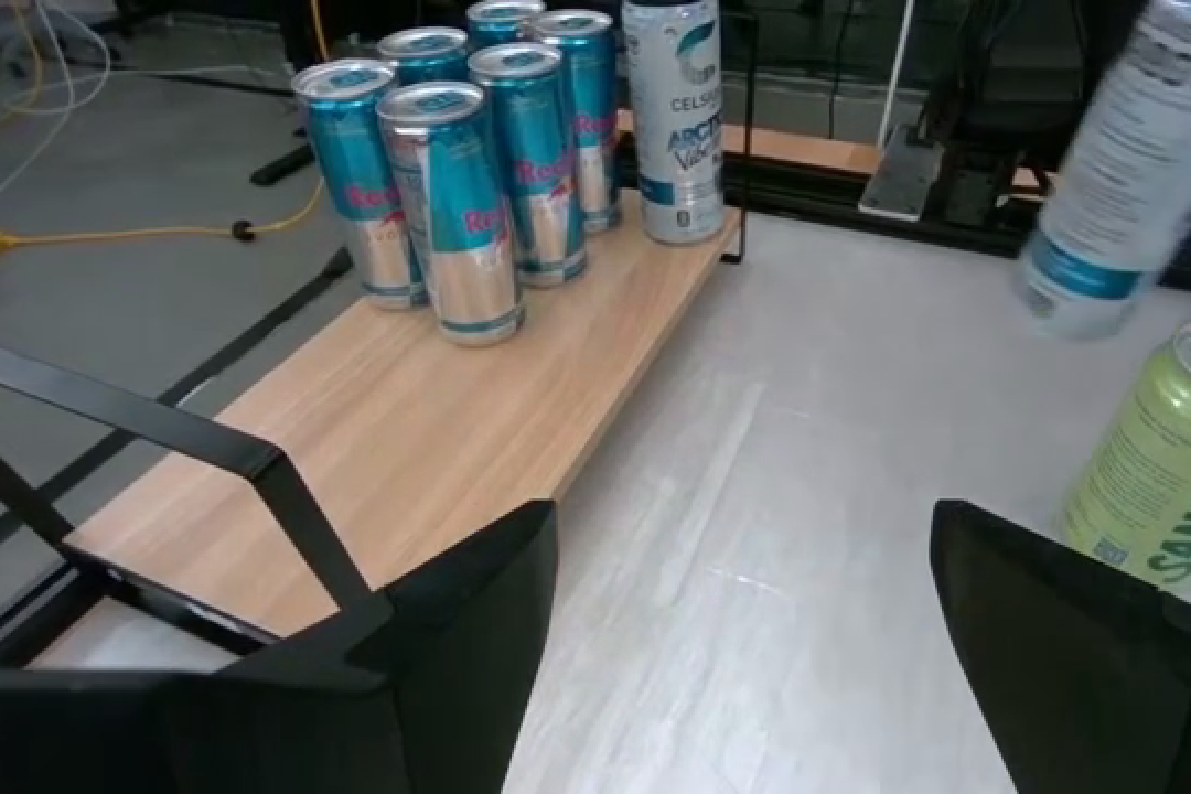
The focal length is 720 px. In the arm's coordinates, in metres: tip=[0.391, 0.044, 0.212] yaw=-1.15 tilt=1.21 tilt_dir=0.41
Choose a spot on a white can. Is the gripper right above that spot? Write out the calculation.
White can: pixel (664, 84)
Spot straight below the gripper: below the image
Error right in the image ≈ -0.016 m
Error up in the image ≈ 0.371 m
Image right, in the arm's axes = (cos(yaw), sin(yaw)) = (cos(-1.15), sin(-1.15)) = (0.408, -0.913)
Image up, in the arm's axes = (-sin(yaw), cos(yaw)) = (0.913, 0.408)
Move = error right × image right + error up × image up = -0.016 × (0.408, -0.913) + 0.371 × (0.913, 0.408) = (0.332, 0.166) m
Target = tip + move = (0.391, 0.044) + (0.332, 0.166) = (0.723, 0.210) m
Distance to move = √(0.332² + 0.166²) = 0.371 m
Lined up (within 0.02 m)? 0.371 ≥ 0.02, so no
